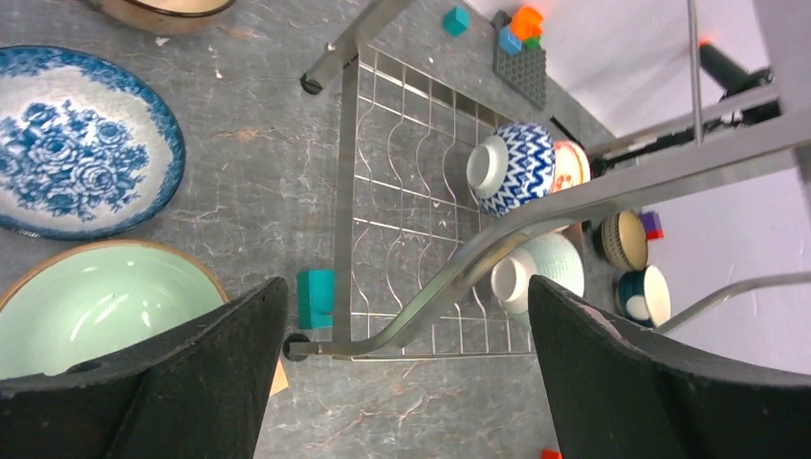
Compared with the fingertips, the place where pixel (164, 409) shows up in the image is lower.
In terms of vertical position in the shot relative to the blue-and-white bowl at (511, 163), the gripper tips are further down.
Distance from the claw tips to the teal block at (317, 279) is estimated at 22.5 centimetres.
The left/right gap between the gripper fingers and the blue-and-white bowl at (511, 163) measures 10.5 centimetres right.
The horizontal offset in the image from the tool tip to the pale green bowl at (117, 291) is 18.2 centimetres left.
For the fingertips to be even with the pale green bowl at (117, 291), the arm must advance 5.4 centimetres.
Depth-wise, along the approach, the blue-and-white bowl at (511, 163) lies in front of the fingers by 24.0 centimetres.
